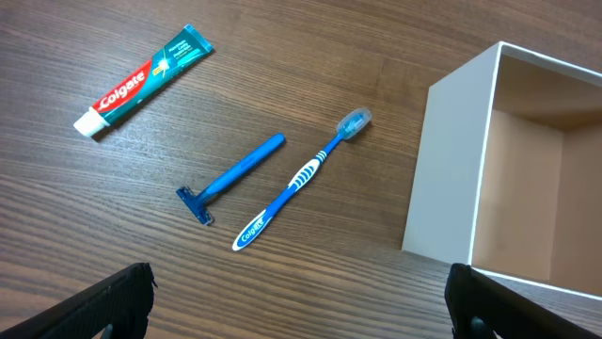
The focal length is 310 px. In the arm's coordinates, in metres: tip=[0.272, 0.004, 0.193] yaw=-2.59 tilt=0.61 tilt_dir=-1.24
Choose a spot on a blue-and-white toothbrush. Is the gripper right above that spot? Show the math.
Blue-and-white toothbrush: at (356, 121)
Where the gripper would land: (268, 233)
Error right in the image ~ 0.083 m
Error up in the image ~ 0.111 m
Image right, in the arm's axes = (cos(yaw), sin(yaw)) = (cos(-2.59), sin(-2.59)) = (-0.852, -0.524)
Image up, in the arm's axes = (-sin(yaw), cos(yaw)) = (0.524, -0.852)
Move = error right * image right + error up * image up = 0.083 * (-0.852, -0.524) + 0.111 * (0.524, -0.852) = (-0.013, -0.138) m
New position = tip + move = (0.272, 0.004) + (-0.013, -0.138) = (0.259, -0.134) m
Length of the move = sqrt((-0.013)**2 + (-0.138)**2) = 0.139 m
Lined up (within 0.02 m)? 0.139 >= 0.02, so no
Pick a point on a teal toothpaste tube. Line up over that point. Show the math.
Teal toothpaste tube: at (189, 47)
Where the gripper would land: (268, 233)
Error right in the image ~ -0.082 m
Error up in the image ~ 0.178 m
Image right, in the arm's axes = (cos(yaw), sin(yaw)) = (cos(-2.59), sin(-2.59)) = (-0.852, -0.524)
Image up, in the arm's axes = (-sin(yaw), cos(yaw)) = (0.524, -0.852)
Move = error right * image right + error up * image up = -0.082 * (-0.852, -0.524) + 0.178 * (0.524, -0.852) = (0.163, -0.109) m
New position = tip + move = (0.272, 0.004) + (0.163, -0.109) = (0.435, -0.105) m
Length of the move = sqrt(0.163**2 + (-0.109)**2) = 0.196 m
Lined up to begin with (within 0.02 m)? 0.196 >= 0.02, so no
